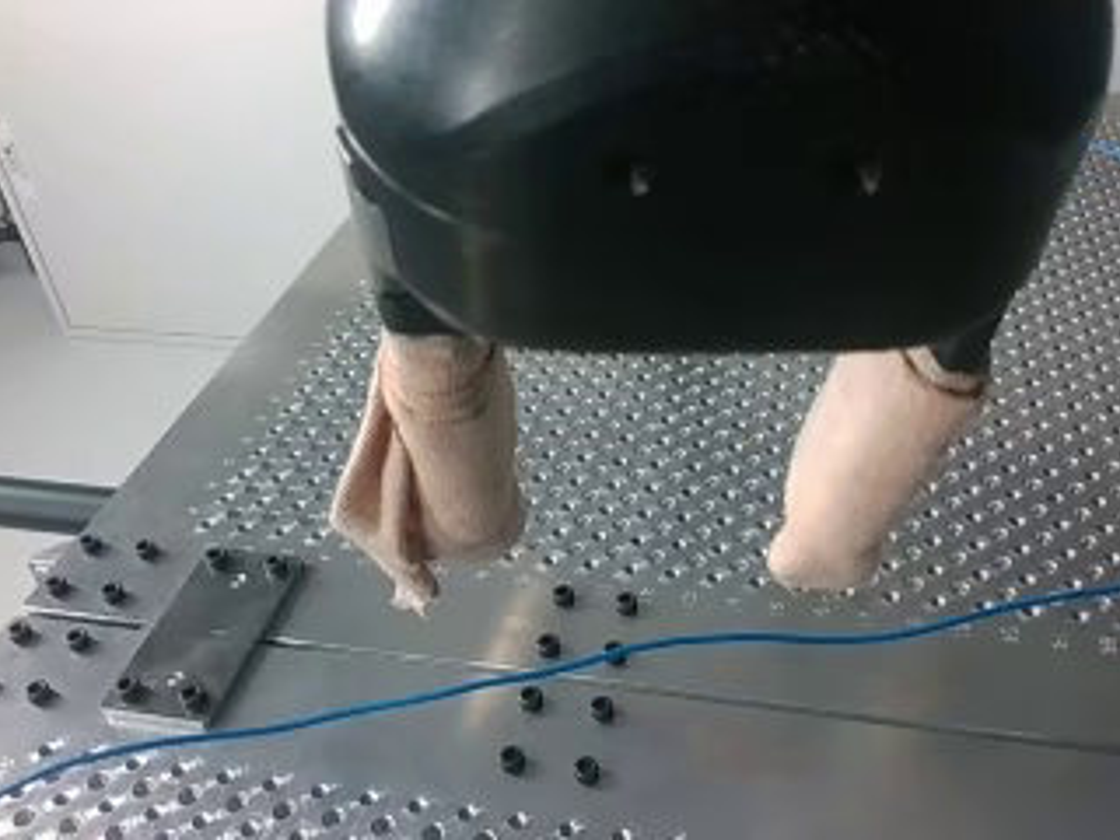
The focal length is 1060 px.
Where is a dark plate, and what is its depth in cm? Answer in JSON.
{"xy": [204, 631], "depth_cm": 48.1}
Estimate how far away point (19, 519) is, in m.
0.616
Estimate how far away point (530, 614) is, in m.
0.486
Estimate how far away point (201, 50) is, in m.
1.567
